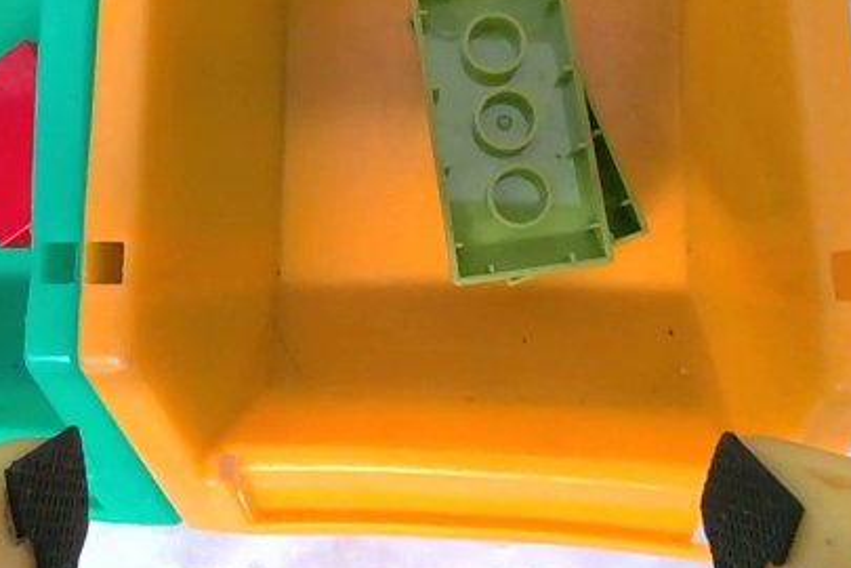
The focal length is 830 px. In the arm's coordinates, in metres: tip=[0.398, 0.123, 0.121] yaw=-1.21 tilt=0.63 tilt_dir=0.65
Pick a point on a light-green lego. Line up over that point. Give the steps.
Light-green lego: pixel (509, 120)
Where the gripper would land: (480, 380)
Gap right in the image ≈ 0.010 m
Gap up in the image ≈ 0.056 m
Image right, in the arm's axes = (cos(yaw), sin(yaw)) = (cos(-1.21), sin(-1.21)) = (0.353, -0.936)
Image up, in the arm's axes = (-sin(yaw), cos(yaw)) = (0.936, 0.353)
Move = gap right · image right + gap up · image up = 0.010 · (0.353, -0.936) + 0.056 · (0.936, 0.353) = (0.056, 0.010) m
Target = tip + move = (0.398, 0.123) + (0.056, 0.010) = (0.454, 0.133) m
Length of the move = √(0.056² + 0.010²) = 0.057 m
Lined up already (within 0.02 m)? 0.057 ≥ 0.02, so no
